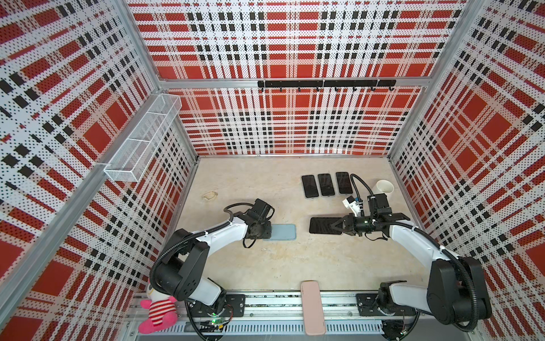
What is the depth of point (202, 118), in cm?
107.6
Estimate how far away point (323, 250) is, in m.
0.88
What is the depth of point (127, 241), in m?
0.74
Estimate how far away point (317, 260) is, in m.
0.86
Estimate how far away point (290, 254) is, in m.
0.88
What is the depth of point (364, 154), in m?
1.26
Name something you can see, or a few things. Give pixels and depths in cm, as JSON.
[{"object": "black phone", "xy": [326, 182], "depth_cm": 117.6}, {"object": "blue case", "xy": [310, 191], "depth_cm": 107.1}, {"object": "white wire basket", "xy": [130, 158], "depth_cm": 70.8}, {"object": "pink phone on rail", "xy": [314, 316], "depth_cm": 71.1}, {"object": "aluminium base rail", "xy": [265, 315], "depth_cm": 74.4}]
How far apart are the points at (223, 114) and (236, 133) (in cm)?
13.6
